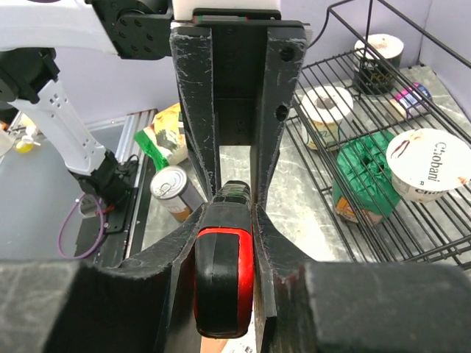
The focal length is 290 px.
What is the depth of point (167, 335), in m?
0.068
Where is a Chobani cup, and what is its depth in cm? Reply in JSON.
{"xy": [427, 159], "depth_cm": 35.6}
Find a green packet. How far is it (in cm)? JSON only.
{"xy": [362, 154], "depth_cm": 45.8}
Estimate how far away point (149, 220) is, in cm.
63.8
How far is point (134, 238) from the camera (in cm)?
62.2
